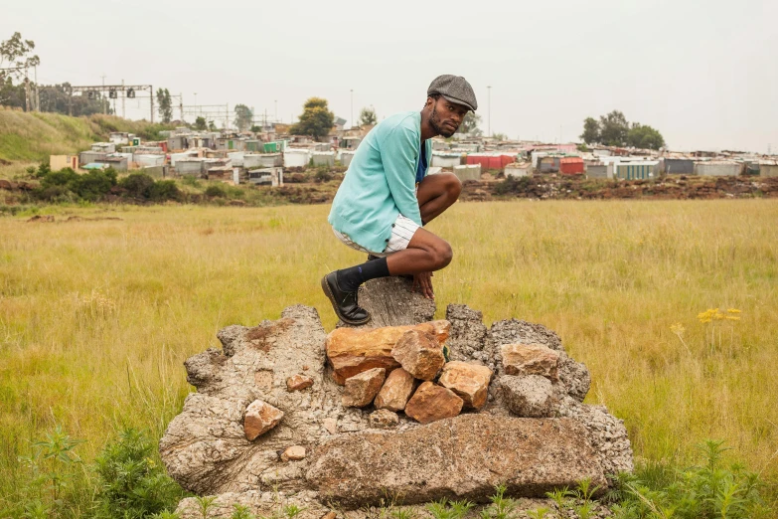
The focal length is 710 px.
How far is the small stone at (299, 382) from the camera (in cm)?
359.6
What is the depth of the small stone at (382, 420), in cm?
339.1
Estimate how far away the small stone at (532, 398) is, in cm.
332.2
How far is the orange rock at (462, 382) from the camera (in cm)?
346.3
